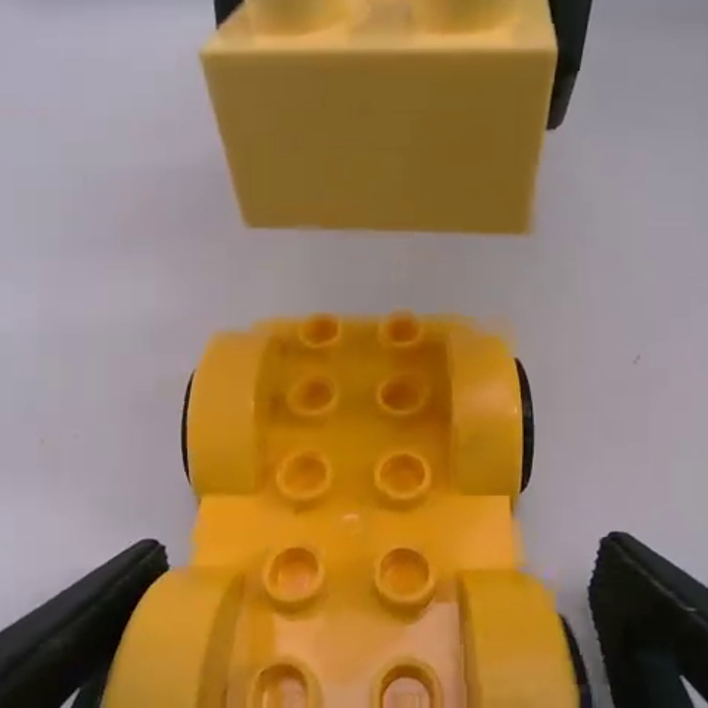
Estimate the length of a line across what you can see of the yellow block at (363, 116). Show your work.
Real size: about 3.5 cm
Edges: (216, 116), (546, 116)
Apparent size = 546 - 216 = 330 px
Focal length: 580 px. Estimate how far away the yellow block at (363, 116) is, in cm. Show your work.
Depth = focal length * real size / apparent size = 580 * 3.5 / 330 = 6.2 cm
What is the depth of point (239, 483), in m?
0.09
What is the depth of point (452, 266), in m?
0.17
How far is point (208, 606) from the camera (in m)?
0.07
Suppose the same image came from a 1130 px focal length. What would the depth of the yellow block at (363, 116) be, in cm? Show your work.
Depth = focal length * real size / apparent size = 1130 * 3.5 / 330 = 12.0 cm
